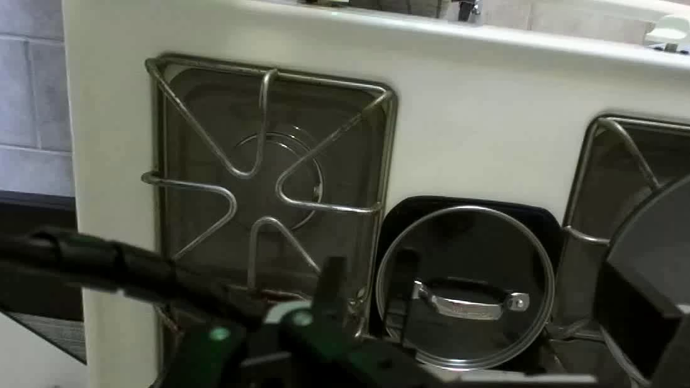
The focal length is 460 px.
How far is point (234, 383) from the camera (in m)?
0.102
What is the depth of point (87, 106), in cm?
42.6
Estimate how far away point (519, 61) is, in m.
0.396
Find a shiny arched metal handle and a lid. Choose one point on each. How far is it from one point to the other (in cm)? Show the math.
Shiny arched metal handle: at (453, 307), depth ≈ 40.5 cm
Lid: at (464, 278), depth ≈ 44.2 cm
Difference across the image ≈ 2.7 cm
Depth difference = 44.2 − 40.5 = 3.7 cm
Straight-line distance = √(difference across the image² + depth difference²) = √(2.7² + 3.7²) = 4.6 cm
